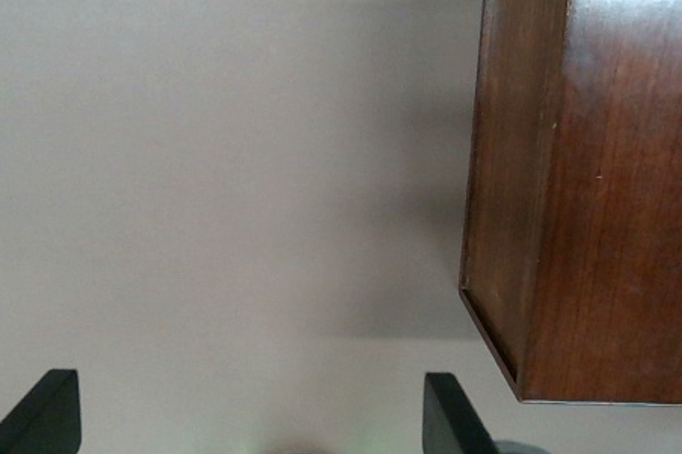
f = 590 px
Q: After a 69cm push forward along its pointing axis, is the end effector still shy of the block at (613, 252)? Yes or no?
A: no
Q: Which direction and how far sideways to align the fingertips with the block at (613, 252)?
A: right: 0.26m
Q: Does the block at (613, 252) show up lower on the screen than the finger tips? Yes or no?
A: no
